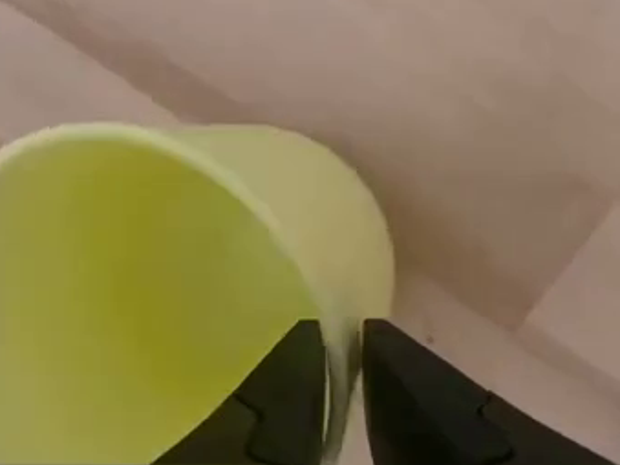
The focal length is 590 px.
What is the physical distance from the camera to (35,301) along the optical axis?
13.6 cm

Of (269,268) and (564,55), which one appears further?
(269,268)

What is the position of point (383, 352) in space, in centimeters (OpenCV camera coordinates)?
(1.1, 1.8, 9.1)

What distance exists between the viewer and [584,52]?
151 mm

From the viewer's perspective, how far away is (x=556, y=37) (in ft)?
0.499

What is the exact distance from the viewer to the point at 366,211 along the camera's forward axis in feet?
0.522

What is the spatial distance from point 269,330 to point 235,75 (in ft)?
0.259

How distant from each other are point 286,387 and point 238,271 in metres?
0.108

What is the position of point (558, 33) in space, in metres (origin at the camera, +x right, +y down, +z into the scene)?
(0.063, -0.050, 0.152)

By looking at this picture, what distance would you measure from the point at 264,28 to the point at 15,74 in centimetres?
9.5

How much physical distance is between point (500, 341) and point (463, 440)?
0.369 feet

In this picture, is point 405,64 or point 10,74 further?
point 10,74

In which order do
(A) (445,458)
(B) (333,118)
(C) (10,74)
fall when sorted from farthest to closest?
(C) (10,74), (B) (333,118), (A) (445,458)

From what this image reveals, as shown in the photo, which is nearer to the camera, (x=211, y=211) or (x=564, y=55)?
(x=564, y=55)

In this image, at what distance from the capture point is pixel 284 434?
0.211ft

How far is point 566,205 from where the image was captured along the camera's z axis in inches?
6.24

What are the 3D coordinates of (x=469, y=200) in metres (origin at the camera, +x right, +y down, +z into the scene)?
(0.044, -0.009, 0.166)

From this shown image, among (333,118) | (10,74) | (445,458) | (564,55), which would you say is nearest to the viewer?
(445,458)

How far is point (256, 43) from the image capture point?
177 mm

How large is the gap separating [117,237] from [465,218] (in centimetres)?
9.5

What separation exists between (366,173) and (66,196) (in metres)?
0.083

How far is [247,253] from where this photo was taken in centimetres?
18.1

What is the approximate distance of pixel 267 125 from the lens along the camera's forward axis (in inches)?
7.09
